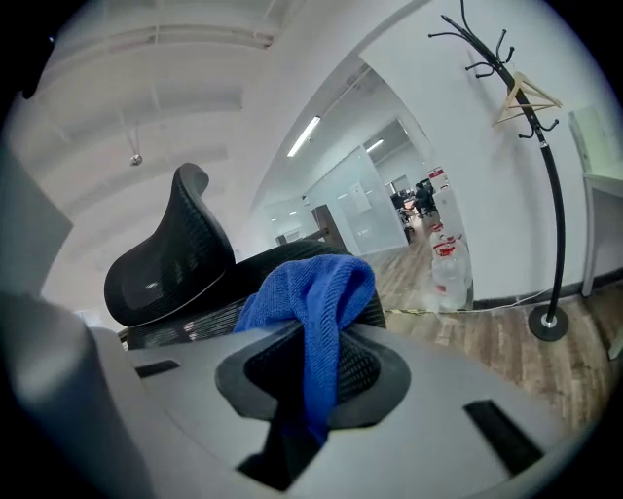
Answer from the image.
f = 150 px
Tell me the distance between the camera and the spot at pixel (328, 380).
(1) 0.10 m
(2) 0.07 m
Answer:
2
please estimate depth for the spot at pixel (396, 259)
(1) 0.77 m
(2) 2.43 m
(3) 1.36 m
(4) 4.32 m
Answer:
2
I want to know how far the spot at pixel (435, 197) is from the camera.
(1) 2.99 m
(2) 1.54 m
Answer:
2
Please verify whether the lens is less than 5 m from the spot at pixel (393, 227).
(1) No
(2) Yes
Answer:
2
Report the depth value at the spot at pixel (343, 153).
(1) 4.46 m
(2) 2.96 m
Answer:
2
